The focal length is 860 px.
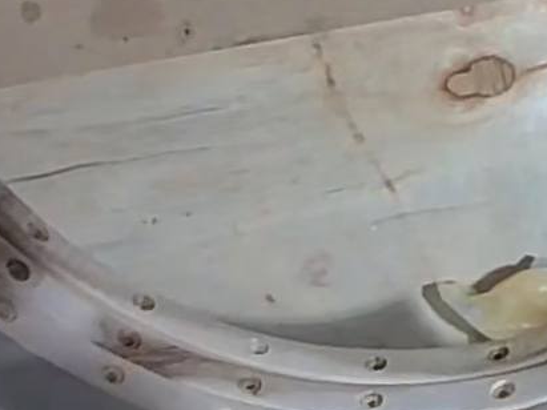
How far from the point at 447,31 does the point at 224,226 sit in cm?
17.1

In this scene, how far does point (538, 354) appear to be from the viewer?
0.33 metres

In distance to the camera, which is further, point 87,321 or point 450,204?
point 450,204

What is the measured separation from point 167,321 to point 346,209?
159 millimetres

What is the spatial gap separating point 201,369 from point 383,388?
7.6 centimetres

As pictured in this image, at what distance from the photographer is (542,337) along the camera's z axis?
1.103 ft

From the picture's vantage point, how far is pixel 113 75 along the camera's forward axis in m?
0.53

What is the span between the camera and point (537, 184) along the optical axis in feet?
1.54

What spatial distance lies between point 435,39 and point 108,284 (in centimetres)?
24.0

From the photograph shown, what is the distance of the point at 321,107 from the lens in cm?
50.2

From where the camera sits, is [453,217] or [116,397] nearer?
[116,397]

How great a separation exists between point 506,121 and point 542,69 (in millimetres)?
36

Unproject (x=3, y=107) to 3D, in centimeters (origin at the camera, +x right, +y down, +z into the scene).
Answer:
(-16.1, -5.8, 54.0)

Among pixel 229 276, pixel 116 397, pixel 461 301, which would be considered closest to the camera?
pixel 116 397

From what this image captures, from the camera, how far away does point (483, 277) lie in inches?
18.46

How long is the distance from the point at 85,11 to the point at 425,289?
0.27 meters

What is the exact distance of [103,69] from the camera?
0.54 m

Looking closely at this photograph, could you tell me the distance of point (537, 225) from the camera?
0.47 m

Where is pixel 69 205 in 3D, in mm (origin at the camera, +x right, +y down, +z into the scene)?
(-117, 1, 513)

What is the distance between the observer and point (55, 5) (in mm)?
551

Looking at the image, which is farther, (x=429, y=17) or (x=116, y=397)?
(x=429, y=17)

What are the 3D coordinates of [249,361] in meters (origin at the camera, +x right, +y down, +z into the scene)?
(-0.010, 0.066, 0.363)

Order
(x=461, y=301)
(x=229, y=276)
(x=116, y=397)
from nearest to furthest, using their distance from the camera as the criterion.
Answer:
(x=116, y=397), (x=461, y=301), (x=229, y=276)
